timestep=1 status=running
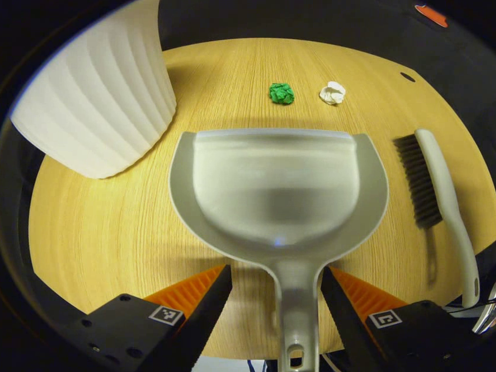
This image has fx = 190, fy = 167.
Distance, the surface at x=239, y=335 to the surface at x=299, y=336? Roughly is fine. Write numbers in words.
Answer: three inches
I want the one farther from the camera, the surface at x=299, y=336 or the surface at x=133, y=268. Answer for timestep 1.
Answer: the surface at x=133, y=268
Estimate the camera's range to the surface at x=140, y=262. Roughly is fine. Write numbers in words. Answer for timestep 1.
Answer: seven inches
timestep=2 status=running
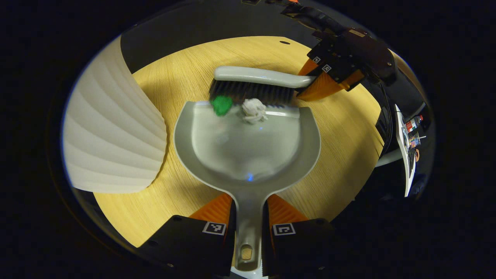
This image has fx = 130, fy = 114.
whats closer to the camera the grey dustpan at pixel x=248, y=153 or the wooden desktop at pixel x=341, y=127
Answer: the grey dustpan
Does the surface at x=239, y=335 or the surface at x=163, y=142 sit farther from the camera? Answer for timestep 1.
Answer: the surface at x=163, y=142
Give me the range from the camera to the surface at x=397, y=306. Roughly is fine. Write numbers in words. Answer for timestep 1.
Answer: two inches
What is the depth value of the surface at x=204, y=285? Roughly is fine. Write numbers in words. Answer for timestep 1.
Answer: four inches
